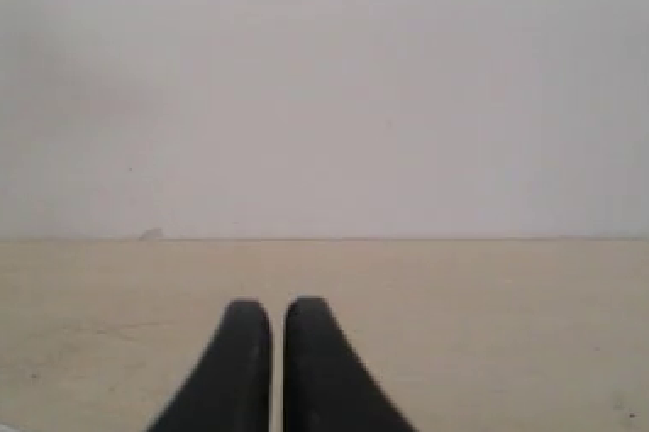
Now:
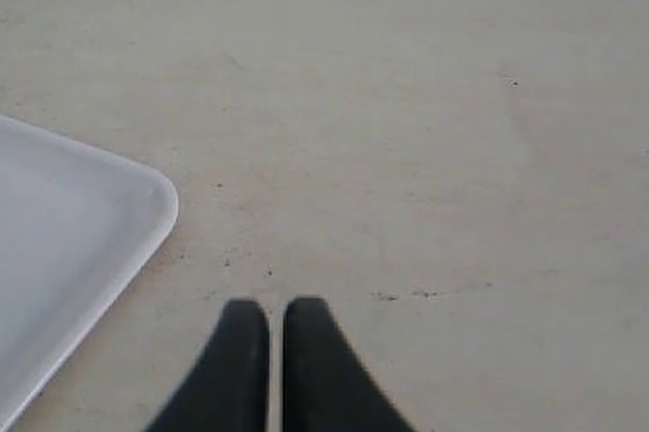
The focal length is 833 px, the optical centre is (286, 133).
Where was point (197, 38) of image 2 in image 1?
hidden
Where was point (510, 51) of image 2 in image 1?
[621, 379]
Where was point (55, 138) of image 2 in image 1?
out of view
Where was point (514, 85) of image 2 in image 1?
[630, 418]
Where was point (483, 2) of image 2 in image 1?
[586, 325]
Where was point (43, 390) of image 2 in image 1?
out of view
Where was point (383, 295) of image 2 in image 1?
out of view
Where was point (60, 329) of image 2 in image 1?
out of view
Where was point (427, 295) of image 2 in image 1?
out of view
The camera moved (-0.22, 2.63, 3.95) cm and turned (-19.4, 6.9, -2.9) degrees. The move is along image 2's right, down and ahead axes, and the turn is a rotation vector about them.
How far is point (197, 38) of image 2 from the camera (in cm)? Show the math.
Match in image 1: hidden, so can't triangulate
Depth by eye ≈ 52.0 cm
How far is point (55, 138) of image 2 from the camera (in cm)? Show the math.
Match in image 1: out of view, so can't triangulate
Depth by eye ≈ 42.6 cm
